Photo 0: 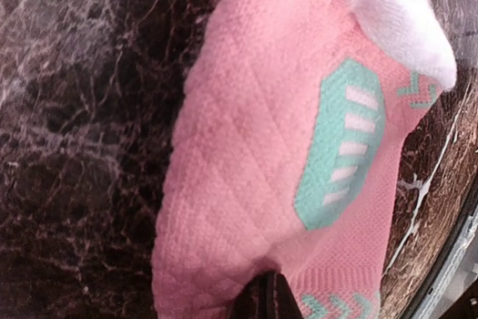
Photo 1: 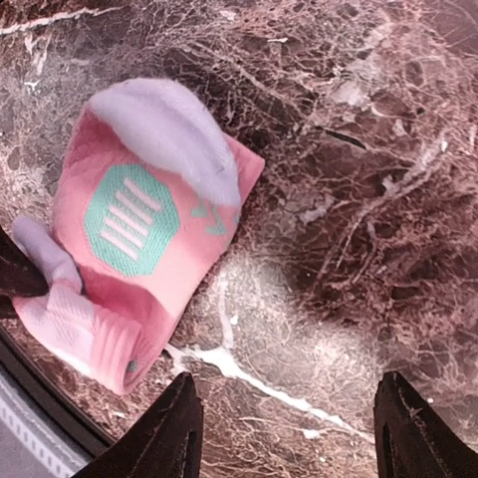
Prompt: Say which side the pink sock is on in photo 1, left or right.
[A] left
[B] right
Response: A

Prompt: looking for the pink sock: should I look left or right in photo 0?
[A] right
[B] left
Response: A

